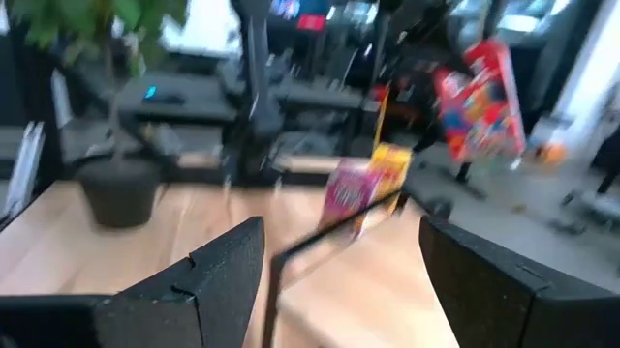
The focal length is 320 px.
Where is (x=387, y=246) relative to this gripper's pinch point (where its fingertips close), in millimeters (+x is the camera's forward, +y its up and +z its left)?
(188, -50, -56)

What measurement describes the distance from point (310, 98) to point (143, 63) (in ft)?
2.267

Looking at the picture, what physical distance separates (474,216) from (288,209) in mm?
2539

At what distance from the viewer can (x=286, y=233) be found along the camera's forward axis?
54.8 centimetres

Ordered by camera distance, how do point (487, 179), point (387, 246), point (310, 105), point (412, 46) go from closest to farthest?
point (387, 246), point (412, 46), point (310, 105), point (487, 179)

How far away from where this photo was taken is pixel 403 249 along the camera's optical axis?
0.965 feet

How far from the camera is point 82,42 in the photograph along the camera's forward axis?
0.416 metres

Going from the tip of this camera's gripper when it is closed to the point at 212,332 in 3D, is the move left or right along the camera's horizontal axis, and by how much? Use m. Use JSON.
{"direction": "left", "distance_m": 0.033}

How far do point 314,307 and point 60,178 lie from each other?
0.603m

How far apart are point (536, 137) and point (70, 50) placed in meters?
5.662

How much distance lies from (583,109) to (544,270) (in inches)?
227.99

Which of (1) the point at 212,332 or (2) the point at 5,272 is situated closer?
(1) the point at 212,332

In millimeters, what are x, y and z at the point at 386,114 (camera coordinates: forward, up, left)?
(2638, 494, -576)

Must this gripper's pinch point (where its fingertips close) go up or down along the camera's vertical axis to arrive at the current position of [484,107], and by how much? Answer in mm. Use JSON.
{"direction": "up", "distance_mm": 94}

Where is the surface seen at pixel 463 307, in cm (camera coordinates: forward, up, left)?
(8.0, -3.4, -3.7)

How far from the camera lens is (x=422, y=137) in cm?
348.0

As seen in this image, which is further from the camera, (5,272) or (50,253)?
(50,253)

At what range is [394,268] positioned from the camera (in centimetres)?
26.7

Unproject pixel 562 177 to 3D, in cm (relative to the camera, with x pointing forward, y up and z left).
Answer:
(413.4, -5.2, -324.4)

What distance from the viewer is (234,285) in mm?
77

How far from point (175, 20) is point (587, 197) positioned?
404.9 centimetres

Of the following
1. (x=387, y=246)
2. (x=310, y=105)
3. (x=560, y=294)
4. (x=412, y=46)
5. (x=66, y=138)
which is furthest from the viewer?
(x=310, y=105)

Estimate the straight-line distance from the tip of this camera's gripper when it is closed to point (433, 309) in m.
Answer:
0.162

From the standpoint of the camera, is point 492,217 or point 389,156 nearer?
point 389,156

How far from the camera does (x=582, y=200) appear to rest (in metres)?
3.204

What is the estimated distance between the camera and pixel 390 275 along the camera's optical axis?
10.17 inches

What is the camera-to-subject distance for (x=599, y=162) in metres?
4.358
